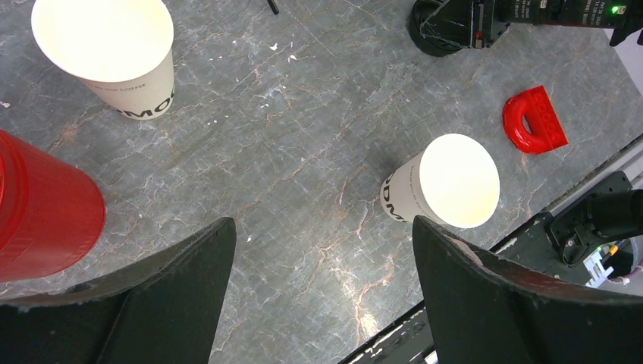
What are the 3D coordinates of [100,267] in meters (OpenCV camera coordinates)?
(-0.209, 0.078, 0.300)

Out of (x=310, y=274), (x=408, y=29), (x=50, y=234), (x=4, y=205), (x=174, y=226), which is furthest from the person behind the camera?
(x=408, y=29)

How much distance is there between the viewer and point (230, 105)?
14.36 inches

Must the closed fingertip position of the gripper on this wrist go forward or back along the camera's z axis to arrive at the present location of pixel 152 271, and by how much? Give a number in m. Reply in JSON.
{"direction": "back", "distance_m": 0.065}

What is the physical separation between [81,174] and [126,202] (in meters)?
0.04

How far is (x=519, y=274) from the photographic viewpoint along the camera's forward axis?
82 mm

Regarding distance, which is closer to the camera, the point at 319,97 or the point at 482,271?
the point at 482,271

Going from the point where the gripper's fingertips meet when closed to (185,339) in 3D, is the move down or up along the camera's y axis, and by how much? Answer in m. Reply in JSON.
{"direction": "down", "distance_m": 0.027}

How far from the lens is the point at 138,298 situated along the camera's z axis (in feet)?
0.23

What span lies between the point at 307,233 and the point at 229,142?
131 millimetres

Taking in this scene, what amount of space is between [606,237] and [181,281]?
58.6cm

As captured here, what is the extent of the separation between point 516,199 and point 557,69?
25.5cm

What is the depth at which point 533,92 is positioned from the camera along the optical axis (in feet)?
1.59

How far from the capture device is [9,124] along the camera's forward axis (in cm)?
30.0

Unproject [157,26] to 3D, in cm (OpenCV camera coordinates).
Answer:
(-12.9, -11.9, 24.7)

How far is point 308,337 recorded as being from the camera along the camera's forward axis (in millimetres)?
342

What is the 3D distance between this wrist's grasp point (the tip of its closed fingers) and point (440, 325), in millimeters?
63

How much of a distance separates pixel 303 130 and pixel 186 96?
13.2cm

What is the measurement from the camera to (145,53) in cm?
24.1

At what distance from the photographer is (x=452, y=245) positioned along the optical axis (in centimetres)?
10.4

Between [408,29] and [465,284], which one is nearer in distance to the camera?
[465,284]

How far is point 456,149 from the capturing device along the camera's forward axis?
0.31 metres

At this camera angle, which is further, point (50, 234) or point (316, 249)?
point (316, 249)

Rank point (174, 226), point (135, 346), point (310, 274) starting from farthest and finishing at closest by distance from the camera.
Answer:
point (310, 274), point (174, 226), point (135, 346)

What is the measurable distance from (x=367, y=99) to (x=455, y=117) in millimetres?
133

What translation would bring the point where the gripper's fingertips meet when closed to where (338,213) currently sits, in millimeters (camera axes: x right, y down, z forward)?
(16, 16, 229)

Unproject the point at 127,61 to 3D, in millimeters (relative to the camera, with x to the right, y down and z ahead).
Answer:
(-145, -89, 236)
